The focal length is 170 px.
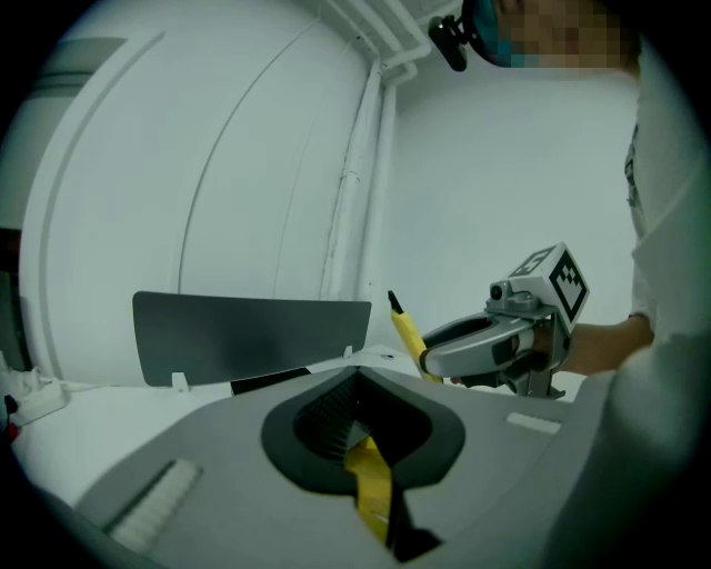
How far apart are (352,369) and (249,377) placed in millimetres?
486

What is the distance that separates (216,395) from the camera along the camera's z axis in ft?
0.999

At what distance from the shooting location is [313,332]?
557 millimetres

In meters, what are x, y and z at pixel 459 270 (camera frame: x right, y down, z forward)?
(0.502, -0.065, 0.740)

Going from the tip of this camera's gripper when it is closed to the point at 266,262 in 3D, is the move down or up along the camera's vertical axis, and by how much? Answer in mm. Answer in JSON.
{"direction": "up", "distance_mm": 125}

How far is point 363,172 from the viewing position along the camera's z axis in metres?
0.807

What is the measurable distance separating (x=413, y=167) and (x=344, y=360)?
1.190 meters

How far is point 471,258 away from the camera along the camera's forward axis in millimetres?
707

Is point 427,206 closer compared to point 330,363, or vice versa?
point 330,363

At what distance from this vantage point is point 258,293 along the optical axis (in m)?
0.521

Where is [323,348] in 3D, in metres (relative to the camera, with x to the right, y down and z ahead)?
(-0.120, 0.243, 0.602)

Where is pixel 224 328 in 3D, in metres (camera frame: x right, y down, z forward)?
(-0.325, 0.111, 0.348)

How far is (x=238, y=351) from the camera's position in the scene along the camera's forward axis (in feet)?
1.241

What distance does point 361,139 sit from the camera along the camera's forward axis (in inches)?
25.77

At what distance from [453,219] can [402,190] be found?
1.278 ft

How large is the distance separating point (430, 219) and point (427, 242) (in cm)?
13.6

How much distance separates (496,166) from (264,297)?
124.9 centimetres

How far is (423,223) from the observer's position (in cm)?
86.8

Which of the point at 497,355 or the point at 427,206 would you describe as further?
the point at 427,206

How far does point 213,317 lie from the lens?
0.326 m

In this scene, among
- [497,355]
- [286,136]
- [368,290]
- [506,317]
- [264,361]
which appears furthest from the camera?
[368,290]

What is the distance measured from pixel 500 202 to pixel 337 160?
809mm

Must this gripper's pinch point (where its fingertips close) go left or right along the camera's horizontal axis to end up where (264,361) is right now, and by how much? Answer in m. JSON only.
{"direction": "left", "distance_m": 0.279}

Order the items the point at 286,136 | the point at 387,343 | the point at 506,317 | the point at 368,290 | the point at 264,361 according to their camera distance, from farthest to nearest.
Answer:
the point at 387,343 > the point at 368,290 > the point at 286,136 > the point at 264,361 > the point at 506,317

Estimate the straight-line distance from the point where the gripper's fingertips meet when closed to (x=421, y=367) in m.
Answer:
0.051

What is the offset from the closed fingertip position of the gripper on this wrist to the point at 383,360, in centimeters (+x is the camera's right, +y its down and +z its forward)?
(12.0, 29.9, 61.3)
